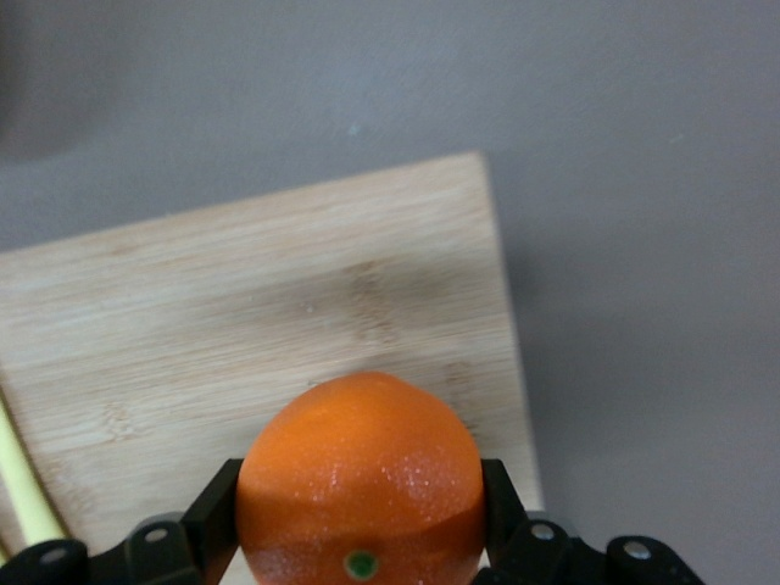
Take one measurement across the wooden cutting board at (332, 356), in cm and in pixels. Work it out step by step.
Actual size ≈ 22.4 cm
Edges: (11, 409), (512, 328)
Apparent size = √((512 − 11)² + (409 − 328)²) = 508 px
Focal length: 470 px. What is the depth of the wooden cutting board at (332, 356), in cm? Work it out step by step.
Distance from the camera = focal length × actual size / apparent size = 470 × 22.4 / 508 = 20.7 cm
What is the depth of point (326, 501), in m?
0.12
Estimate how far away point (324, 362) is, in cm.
20.4
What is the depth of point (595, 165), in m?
0.20
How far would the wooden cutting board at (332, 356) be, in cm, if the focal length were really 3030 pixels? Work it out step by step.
Distance from the camera = focal length × actual size / apparent size = 3030 × 22.4 / 508 = 133.6 cm
